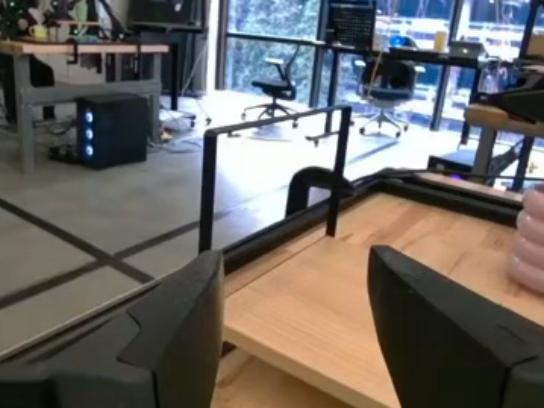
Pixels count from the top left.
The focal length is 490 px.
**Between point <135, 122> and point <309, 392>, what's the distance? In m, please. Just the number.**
3.00

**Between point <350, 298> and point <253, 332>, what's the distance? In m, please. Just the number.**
0.10

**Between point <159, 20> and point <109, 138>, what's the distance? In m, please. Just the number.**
1.14

